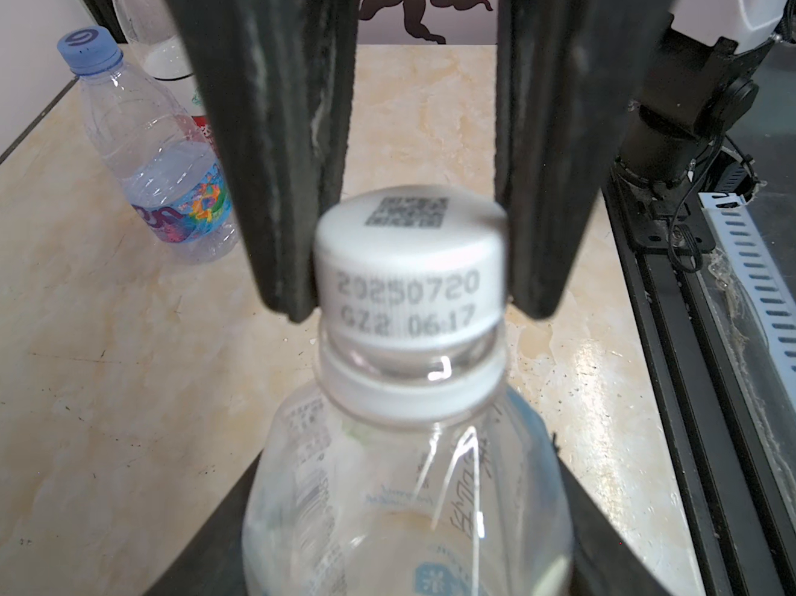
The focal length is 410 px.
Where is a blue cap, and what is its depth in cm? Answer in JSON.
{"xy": [88, 49], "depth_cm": 25.5}
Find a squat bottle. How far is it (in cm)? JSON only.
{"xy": [169, 168], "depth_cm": 31.3}
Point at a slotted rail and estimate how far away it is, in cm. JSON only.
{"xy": [795, 331], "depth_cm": 32.4}
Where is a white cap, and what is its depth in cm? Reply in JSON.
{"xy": [410, 263], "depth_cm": 5.5}
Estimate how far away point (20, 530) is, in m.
0.272
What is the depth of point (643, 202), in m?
0.396
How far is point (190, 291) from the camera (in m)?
0.374
